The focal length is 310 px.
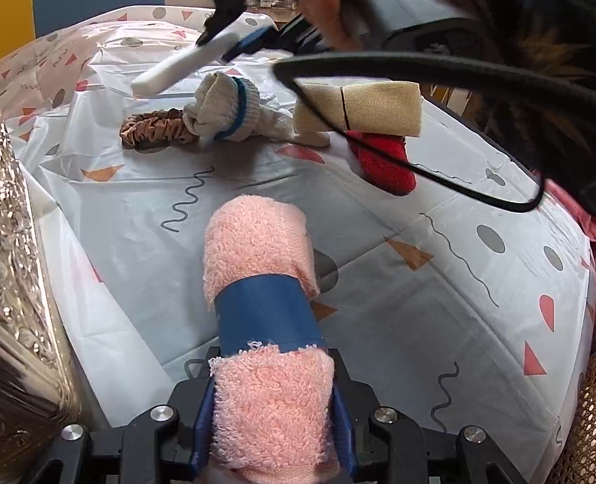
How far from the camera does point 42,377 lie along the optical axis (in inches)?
2.36

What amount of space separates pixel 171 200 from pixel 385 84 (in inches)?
7.59

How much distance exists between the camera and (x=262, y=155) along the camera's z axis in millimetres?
234

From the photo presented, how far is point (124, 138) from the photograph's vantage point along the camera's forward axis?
0.698 ft

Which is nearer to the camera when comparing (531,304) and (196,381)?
(196,381)

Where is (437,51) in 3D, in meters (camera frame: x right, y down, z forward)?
(0.053, -0.072, 0.089)

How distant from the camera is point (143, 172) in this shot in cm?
20.0

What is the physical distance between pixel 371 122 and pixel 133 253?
19.6cm

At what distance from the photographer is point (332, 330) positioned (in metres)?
0.14

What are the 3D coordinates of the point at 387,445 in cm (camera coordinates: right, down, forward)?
(2.4, 5.1, 6.3)

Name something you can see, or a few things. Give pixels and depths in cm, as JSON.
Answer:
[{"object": "desk", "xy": [448, 276], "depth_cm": 18.1}, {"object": "rolled pink towel", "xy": [259, 286], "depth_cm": 11.0}, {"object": "brown scrunchie", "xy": [155, 127], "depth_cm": 21.7}, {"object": "white glove", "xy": [232, 110], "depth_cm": 21.5}]

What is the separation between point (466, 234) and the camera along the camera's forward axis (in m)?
0.22

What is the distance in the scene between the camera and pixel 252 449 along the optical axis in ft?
0.23

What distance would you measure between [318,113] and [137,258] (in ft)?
0.56

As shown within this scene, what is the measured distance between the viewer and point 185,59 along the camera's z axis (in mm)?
205

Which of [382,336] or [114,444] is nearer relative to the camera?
[114,444]

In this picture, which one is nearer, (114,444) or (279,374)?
(114,444)

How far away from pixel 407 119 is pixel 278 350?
20.6cm
